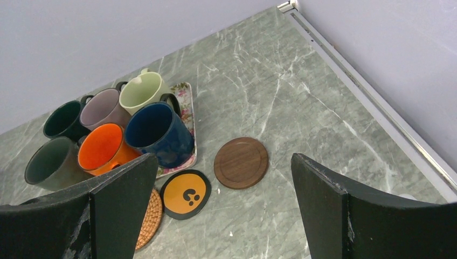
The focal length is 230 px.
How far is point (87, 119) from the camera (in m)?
0.441
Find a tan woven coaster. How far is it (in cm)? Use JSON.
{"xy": [153, 217], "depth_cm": 36.6}
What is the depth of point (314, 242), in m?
0.108
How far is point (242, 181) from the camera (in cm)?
35.5
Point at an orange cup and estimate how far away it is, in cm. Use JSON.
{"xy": [105, 153], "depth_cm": 40.7}
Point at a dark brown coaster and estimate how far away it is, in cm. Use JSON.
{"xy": [242, 156], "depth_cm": 37.9}
